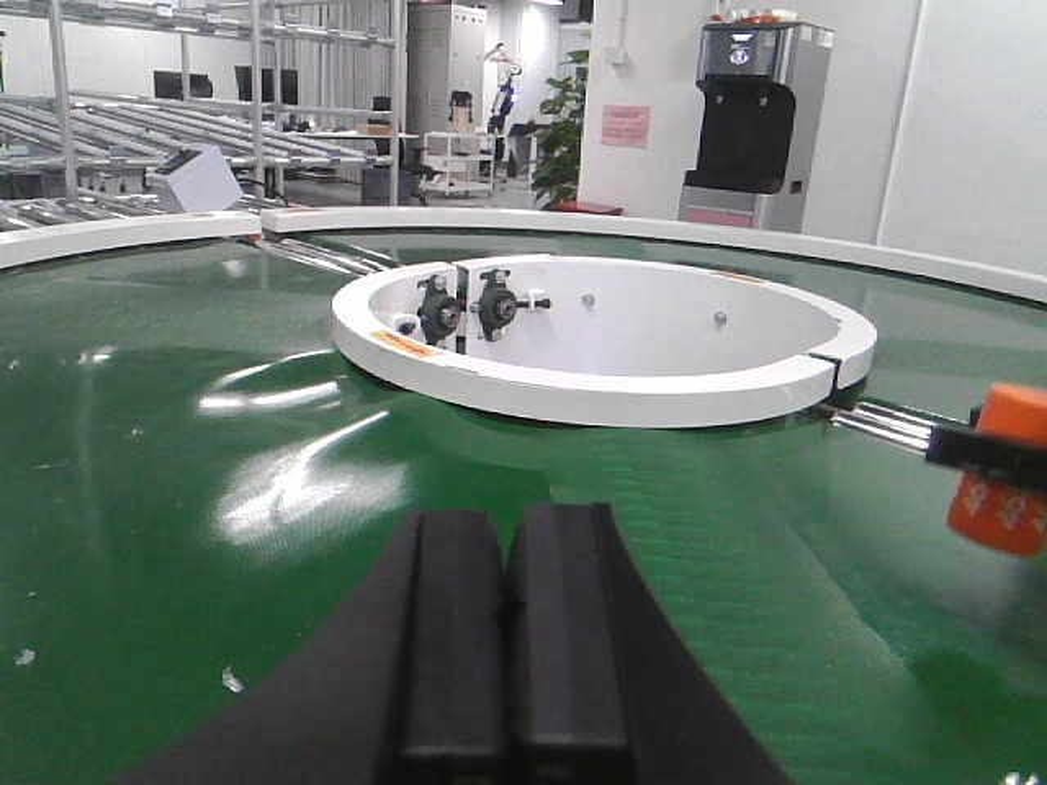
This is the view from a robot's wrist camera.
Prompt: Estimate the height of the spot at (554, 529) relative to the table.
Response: approximately 7.5 inches

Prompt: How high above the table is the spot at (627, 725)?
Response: approximately 7.4 inches

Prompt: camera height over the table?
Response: approximately 9.7 inches

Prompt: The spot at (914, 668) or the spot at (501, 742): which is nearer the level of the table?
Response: the spot at (914, 668)

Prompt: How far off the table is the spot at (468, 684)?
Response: approximately 7.3 inches

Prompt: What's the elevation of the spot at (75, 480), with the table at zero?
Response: approximately 0.0 inches

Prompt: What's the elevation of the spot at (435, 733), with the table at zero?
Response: approximately 7.3 inches

